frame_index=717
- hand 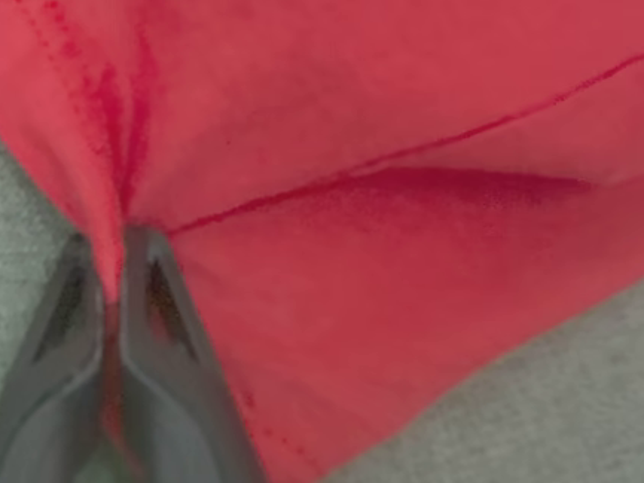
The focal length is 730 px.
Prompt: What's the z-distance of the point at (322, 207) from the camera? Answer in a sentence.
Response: The distance between the lens and the point at (322, 207) is 11.3 cm.

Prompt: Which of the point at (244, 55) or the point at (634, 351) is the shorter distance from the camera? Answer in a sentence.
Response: Comparing the point at (244, 55) with the point at (634, 351), the nearer to the camera is the point at (244, 55).

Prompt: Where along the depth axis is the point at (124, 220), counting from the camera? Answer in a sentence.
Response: Measured from the camera, the point at (124, 220) is 9.6 cm away.

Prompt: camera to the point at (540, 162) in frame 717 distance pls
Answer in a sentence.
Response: Seen from the camera, the point at (540, 162) in frame 717 lies at a depth of 12.8 cm.

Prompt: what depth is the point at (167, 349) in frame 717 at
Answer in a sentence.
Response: The z-distance from the camera to the point at (167, 349) in frame 717 is 8.0 cm.

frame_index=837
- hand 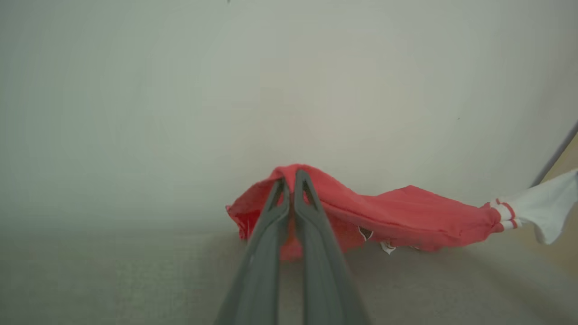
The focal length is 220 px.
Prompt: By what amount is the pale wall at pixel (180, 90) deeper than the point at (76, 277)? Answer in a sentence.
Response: The additional distance from the camera to the pale wall at pixel (180, 90), beyond the point at (76, 277), is 10.7 cm.

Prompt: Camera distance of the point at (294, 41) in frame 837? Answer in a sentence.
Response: Relative to the camera, the point at (294, 41) in frame 837 sits at a depth of 29.8 cm.

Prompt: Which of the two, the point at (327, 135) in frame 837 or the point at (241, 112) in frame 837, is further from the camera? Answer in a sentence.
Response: Between the point at (327, 135) in frame 837 and the point at (241, 112) in frame 837, the more distant from the lens is the point at (327, 135) in frame 837.

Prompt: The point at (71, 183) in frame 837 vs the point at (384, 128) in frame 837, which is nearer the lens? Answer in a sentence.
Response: Looking at the point at (71, 183) in frame 837 and the point at (384, 128) in frame 837, the camera sits closer to the point at (71, 183) in frame 837.

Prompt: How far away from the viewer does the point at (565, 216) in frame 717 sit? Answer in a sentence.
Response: Looking through the camera, the point at (565, 216) in frame 717 is about 13.6 cm away.

